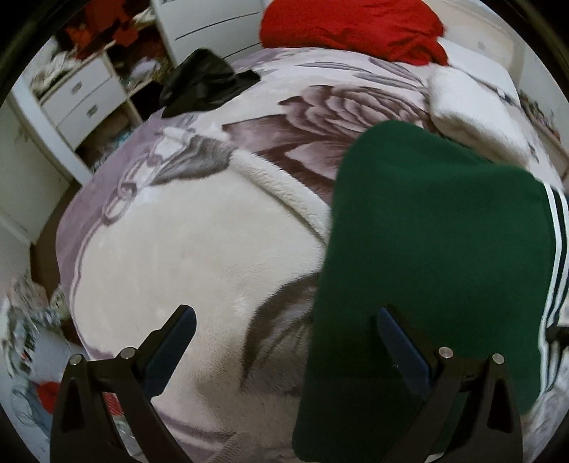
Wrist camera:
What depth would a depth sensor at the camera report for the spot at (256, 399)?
16.2 cm
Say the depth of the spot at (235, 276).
22.3 cm
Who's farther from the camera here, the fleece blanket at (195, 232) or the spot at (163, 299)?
the fleece blanket at (195, 232)
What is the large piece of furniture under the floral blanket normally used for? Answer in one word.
Sleeping
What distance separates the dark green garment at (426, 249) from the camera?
12.8 cm
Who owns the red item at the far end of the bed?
I can't tell from the photo who owns it.
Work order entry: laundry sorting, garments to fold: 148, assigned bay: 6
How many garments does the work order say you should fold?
The work order says to fold 148 garments.
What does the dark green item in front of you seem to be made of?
It seems to be made of soft fabric.
